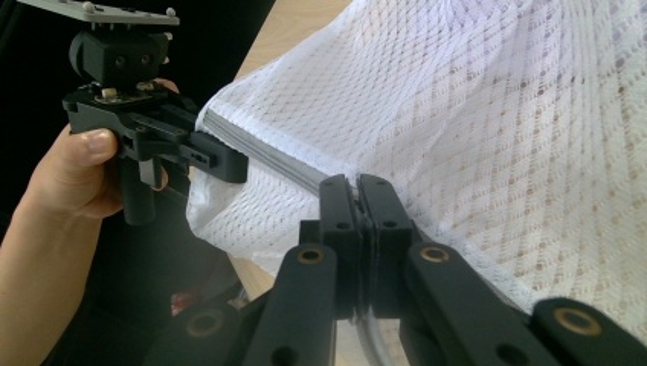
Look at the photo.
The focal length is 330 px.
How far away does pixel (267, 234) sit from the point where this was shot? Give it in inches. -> 7.1 in
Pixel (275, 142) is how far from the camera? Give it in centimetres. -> 16.1 cm
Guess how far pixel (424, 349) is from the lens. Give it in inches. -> 2.5 in
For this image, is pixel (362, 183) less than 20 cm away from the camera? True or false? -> True
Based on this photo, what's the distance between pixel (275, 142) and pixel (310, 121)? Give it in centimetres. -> 2.5 cm
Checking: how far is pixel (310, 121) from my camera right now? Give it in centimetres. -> 17.4 cm
